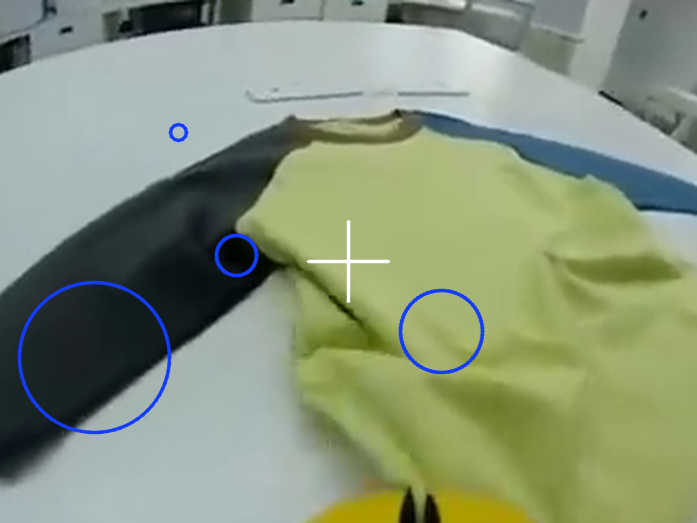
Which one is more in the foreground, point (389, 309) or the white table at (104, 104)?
Point (389, 309).
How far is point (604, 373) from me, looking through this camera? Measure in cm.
19.5 centimeters.
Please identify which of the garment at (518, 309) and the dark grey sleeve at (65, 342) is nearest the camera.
The dark grey sleeve.
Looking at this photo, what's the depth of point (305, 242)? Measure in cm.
23.7 centimeters.
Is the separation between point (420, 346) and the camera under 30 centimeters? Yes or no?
Yes.
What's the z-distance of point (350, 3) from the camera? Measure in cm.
221.7 centimeters.
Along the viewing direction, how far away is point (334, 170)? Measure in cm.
32.4 centimeters.
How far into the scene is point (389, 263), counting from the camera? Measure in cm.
23.9 centimeters.
